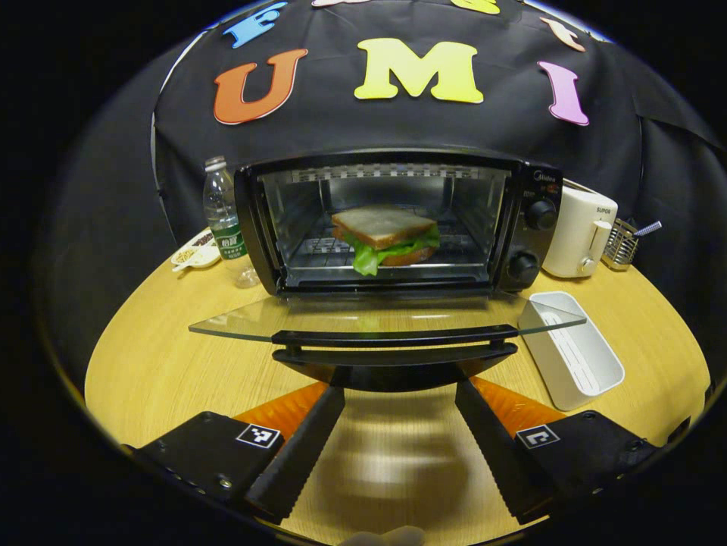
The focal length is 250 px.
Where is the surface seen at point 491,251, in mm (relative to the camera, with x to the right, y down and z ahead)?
(136, -27, 232)

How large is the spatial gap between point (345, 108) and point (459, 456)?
73.8cm

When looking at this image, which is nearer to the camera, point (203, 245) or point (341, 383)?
point (341, 383)

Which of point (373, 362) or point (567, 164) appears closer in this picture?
point (373, 362)

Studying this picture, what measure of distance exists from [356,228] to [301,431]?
229mm

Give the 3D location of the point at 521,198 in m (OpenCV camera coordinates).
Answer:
(0.144, -0.082, 0.181)

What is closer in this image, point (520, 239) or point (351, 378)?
point (351, 378)

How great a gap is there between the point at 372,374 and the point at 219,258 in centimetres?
43.0

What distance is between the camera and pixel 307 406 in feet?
0.34

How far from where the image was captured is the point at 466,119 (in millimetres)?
466

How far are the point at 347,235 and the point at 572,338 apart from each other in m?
0.30

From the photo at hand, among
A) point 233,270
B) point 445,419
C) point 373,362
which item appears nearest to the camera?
point 373,362

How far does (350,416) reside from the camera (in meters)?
0.17

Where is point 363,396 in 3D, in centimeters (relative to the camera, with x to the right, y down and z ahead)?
(-0.4, 12.1, 18.4)

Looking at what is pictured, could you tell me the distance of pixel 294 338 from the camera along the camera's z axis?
114 mm

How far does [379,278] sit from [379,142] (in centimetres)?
45.9

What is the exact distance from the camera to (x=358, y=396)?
185 mm

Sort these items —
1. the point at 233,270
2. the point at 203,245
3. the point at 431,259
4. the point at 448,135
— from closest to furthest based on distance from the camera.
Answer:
the point at 431,259 → the point at 233,270 → the point at 203,245 → the point at 448,135

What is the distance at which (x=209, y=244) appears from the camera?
0.43m

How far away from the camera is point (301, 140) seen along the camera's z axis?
20.90 inches

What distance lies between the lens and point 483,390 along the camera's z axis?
105mm

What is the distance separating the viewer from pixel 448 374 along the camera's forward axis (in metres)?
0.10

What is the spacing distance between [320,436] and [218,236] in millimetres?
295
